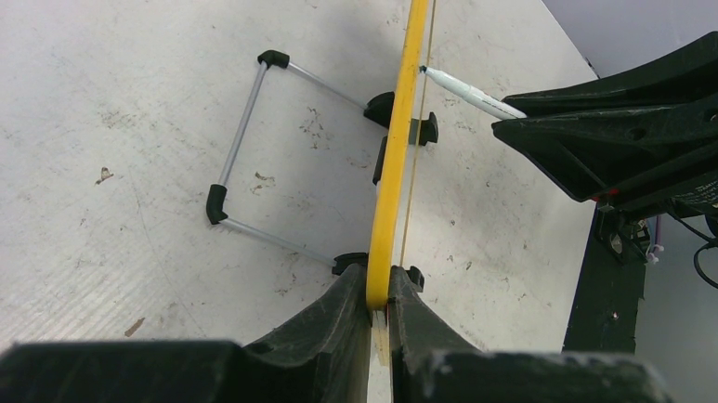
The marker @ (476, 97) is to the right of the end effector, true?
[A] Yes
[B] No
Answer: A
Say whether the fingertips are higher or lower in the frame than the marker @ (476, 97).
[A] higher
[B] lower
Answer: B
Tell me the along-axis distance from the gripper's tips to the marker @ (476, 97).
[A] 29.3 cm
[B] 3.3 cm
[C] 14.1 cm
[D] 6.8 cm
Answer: C
